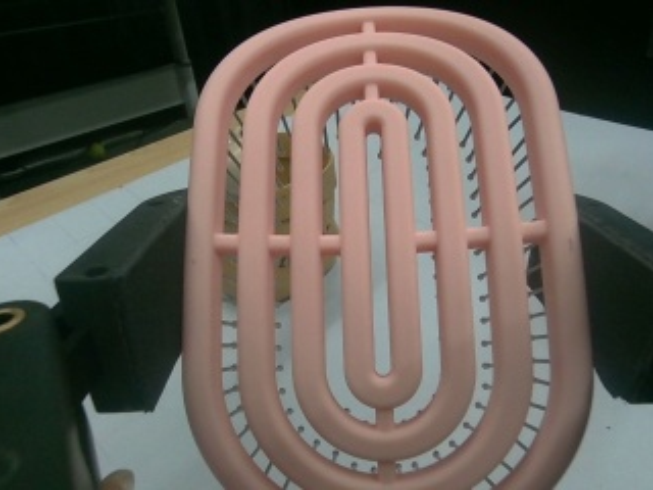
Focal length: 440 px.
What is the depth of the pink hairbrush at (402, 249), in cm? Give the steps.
Physical size ≈ 6.7 cm
Edges: (188, 249), (580, 249)
Size in the image = 580 - 188 = 392 px
Distance from the camera = focal length · physical size / size in the image = 440 · 6.7 / 392 = 7.5 cm
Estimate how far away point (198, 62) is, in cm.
184.3
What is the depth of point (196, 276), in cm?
7.7
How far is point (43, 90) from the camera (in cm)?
149.6
